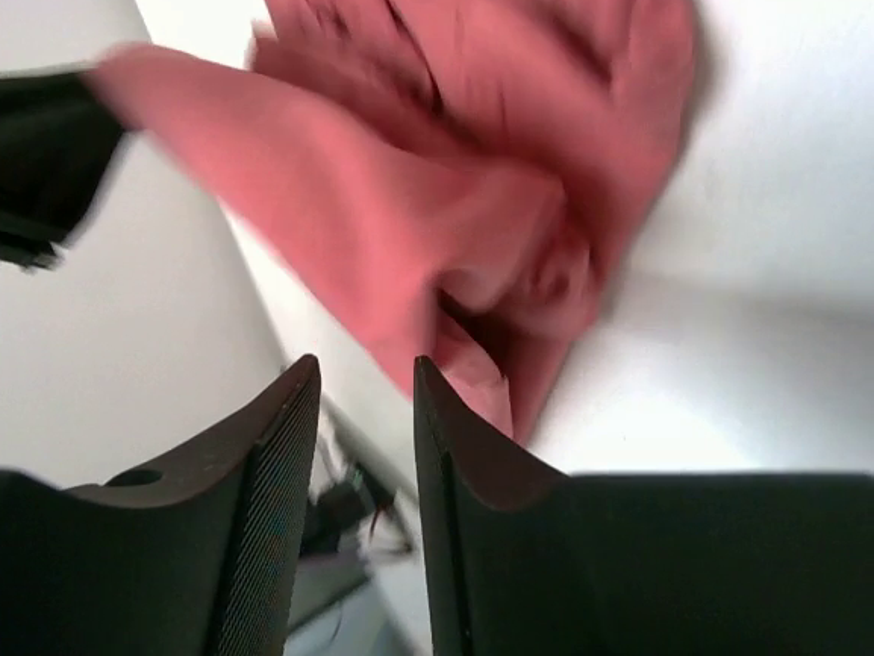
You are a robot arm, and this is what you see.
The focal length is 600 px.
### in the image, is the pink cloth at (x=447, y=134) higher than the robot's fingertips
Yes.

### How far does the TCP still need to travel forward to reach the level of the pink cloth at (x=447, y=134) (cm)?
Estimated 11.1 centimetres.

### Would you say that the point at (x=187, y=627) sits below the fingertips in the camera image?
Yes.

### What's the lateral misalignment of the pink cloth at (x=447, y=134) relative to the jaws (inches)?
From here, 1.1 inches to the right.

